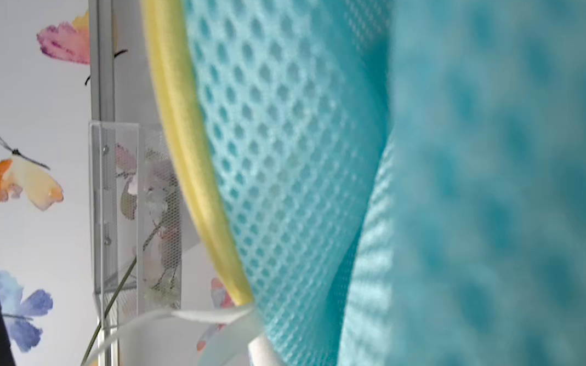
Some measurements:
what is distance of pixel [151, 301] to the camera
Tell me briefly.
From the lens, pixel [151, 301] is about 55.6cm away.
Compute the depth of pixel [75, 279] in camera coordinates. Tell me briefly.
Pixel [75, 279] appears at a camera distance of 69.2cm.
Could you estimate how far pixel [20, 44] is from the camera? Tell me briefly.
The camera sees pixel [20, 44] at a depth of 62.1cm.
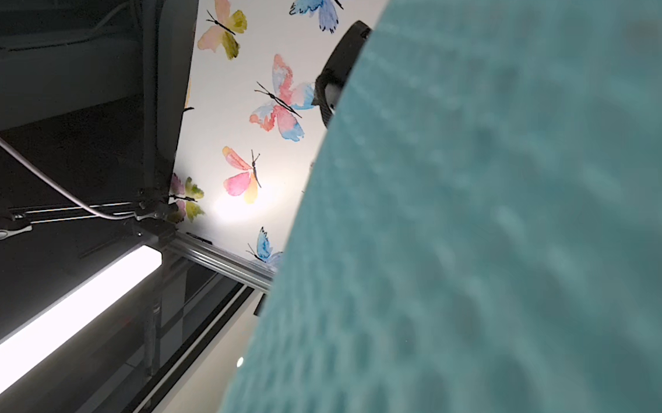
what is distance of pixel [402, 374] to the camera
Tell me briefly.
From the lens, pixel [402, 374] is about 6.8cm away.
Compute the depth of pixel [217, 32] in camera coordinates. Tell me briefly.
Pixel [217, 32] appears at a camera distance of 78.5cm.
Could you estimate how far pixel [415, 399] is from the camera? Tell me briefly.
The camera sees pixel [415, 399] at a depth of 6.4cm.
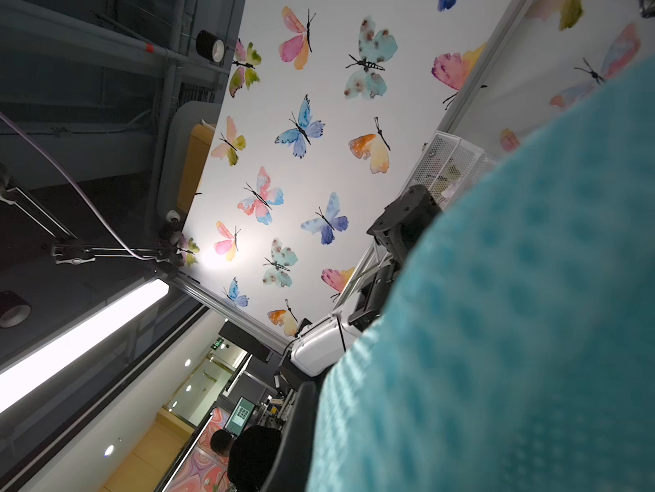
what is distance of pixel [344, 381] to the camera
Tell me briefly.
From the lens, pixel [344, 381] is about 8.2cm away.
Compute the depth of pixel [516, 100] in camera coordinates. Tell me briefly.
Pixel [516, 100] appears at a camera distance of 57.1cm.
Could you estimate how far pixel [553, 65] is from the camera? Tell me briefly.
The camera sees pixel [553, 65] at a depth of 53.7cm.
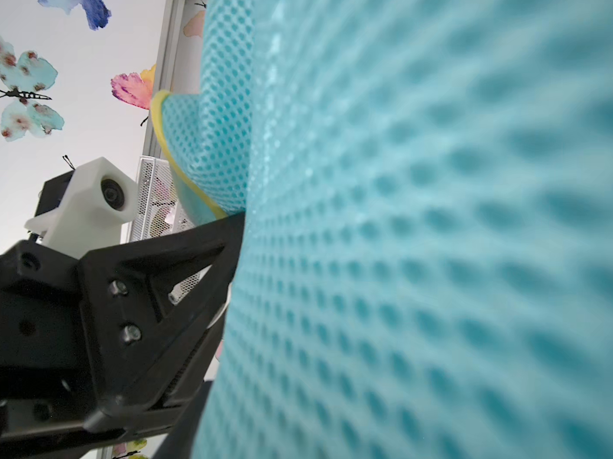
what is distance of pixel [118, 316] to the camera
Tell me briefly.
From the lens, pixel [118, 316] is about 10.2cm away.
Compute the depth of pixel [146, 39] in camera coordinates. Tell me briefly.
Pixel [146, 39] appears at a camera distance of 50.2cm.
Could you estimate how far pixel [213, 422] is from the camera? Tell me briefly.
The camera sees pixel [213, 422] at a depth of 6.4cm.
